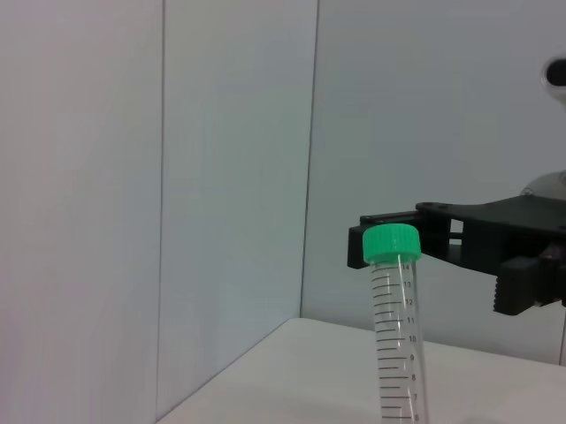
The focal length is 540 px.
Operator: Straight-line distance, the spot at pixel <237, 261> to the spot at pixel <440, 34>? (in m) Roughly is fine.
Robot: 0.43 metres
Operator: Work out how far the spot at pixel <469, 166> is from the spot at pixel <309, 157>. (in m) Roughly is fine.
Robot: 0.24 metres
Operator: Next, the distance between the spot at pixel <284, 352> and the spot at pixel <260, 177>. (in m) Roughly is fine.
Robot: 0.24 metres
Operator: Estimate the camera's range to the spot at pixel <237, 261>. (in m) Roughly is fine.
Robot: 0.67 metres
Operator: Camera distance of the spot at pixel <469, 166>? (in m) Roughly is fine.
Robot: 0.78 metres
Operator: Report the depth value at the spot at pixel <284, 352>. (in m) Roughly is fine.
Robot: 0.73 metres
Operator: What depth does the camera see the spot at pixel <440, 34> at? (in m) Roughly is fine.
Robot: 0.77 metres
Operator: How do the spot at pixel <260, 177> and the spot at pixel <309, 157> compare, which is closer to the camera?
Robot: the spot at pixel <260, 177>
